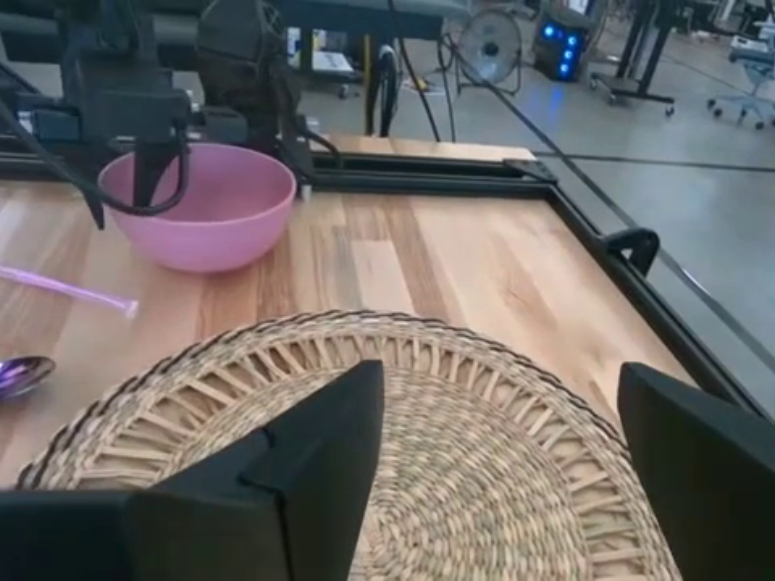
What is the distance that the fingertips are from the spoon (inches)? Leave out the unit. -> 14.1
